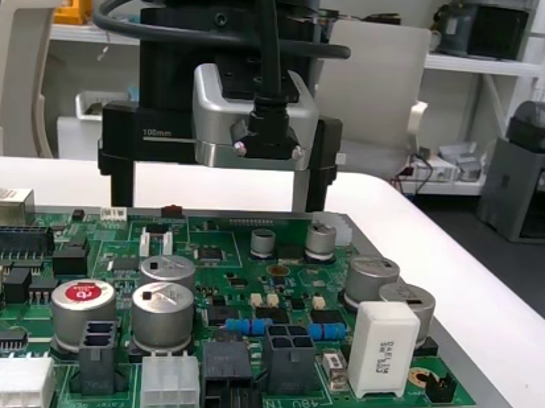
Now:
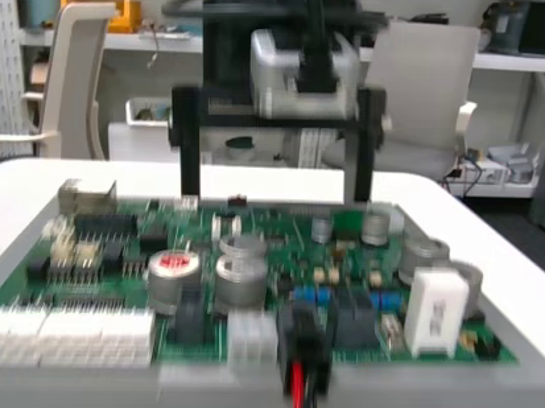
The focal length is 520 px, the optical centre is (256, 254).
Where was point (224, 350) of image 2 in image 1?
[138, 402]
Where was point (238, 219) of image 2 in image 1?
[170, 234]
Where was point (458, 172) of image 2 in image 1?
[410, 170]
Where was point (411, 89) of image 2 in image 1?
[364, 88]
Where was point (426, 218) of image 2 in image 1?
[379, 220]
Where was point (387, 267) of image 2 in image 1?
[332, 287]
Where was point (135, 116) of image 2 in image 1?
[85, 111]
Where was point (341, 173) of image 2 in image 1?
[293, 173]
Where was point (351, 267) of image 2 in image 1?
[293, 288]
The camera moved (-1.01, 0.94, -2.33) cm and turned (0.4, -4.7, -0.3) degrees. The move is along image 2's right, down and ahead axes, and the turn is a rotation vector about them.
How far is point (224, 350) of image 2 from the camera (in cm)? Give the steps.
In image 1: (138, 402)
Lens distortion: small
With the camera's turn undone = (138, 402) rotated by (-0.4, 4.7, 0.3) degrees = (181, 403)
Shift in y = 403 - 350 = 53 px
Pixels from centre = 403 - 254 = 149 px
Depth = (focal length * move down - pixels from centre * move ahead) / shift = (520 * 0.94 - 149 * (-2.33)) / 53 = (488.8 - (-347.17)) / 53 = 835.97 / 53 = 15.8 cm
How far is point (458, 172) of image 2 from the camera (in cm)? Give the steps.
In image 1: (410, 170)
Lens distortion: small
With the camera's turn undone = (410, 170) rotated by (-0.4, 4.7, 0.3) degrees = (458, 172)
Shift in x = 458 - 458 = 0 px, too small to triangulate
Estimated depth ~ 269.5 cm
